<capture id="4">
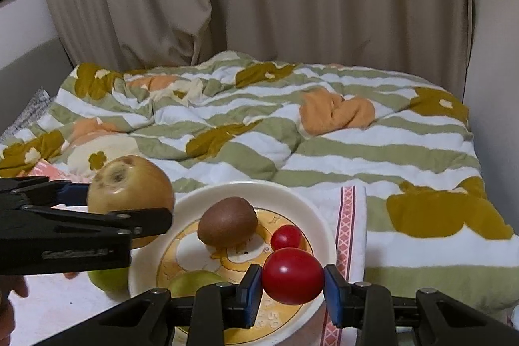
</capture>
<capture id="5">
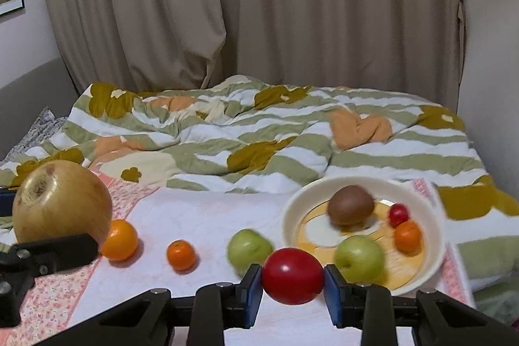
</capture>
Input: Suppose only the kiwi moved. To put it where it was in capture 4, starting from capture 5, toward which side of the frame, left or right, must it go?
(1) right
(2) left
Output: (2)
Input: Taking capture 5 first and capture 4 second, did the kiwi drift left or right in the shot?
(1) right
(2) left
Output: (2)
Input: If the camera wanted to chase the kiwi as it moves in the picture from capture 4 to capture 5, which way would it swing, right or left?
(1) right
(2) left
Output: (1)
